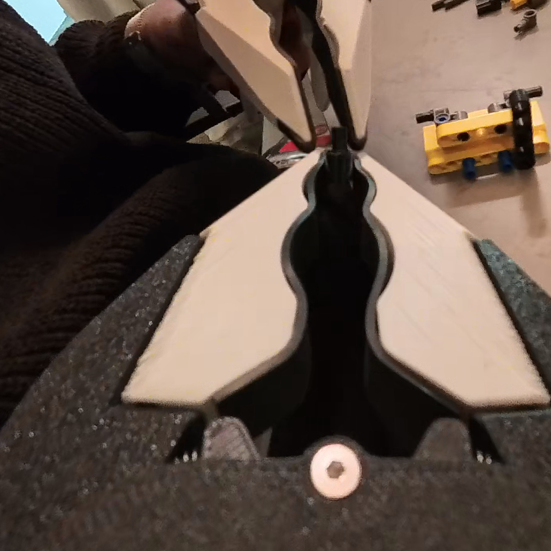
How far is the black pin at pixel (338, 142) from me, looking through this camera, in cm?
13.0 cm
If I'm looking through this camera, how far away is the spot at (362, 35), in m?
0.146 m
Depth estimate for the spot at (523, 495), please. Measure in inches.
2.0 in
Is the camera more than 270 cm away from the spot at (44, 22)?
yes
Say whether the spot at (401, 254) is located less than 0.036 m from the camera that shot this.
no
